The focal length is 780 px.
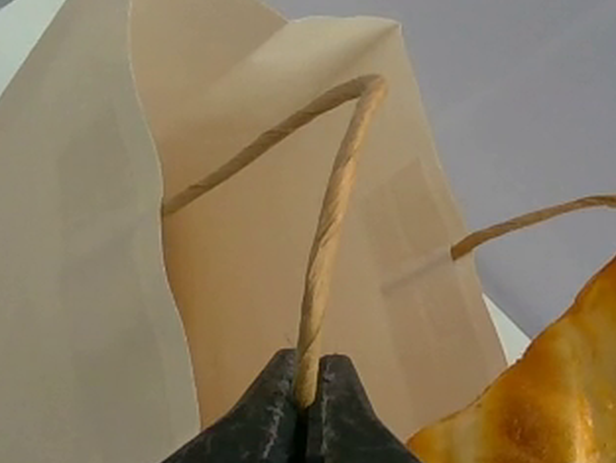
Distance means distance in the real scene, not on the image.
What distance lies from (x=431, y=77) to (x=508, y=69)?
6.6 centimetres

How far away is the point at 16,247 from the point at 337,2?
0.45m

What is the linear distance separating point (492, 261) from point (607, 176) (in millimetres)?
152

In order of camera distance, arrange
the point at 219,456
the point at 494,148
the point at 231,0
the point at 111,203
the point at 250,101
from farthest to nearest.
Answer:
the point at 494,148
the point at 250,101
the point at 231,0
the point at 111,203
the point at 219,456

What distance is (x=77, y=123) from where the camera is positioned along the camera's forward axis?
248 mm

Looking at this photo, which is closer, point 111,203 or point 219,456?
point 219,456

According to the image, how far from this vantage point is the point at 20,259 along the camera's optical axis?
0.27 metres

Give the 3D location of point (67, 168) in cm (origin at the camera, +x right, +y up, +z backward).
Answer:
(-7.5, 2.0, -24.8)

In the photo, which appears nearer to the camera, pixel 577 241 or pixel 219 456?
pixel 219 456

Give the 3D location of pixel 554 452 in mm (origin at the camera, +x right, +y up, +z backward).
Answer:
(57, -51, -173)

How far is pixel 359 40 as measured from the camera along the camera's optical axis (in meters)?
0.31

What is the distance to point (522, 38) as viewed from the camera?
24.56 inches

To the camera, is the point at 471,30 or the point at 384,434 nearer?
the point at 384,434

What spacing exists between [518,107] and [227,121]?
410 mm

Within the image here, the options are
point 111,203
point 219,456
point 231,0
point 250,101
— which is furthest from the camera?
point 250,101

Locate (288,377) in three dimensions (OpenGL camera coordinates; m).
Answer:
(-0.003, -0.024, -0.127)

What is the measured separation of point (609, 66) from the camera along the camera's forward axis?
2.012 feet

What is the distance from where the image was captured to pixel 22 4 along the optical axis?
60.0 centimetres

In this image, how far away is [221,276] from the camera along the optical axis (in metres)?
0.33

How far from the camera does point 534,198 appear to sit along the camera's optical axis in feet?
2.35

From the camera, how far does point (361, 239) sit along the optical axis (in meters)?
0.30

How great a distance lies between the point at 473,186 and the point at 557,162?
8.3cm

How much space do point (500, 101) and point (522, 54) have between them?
48 millimetres
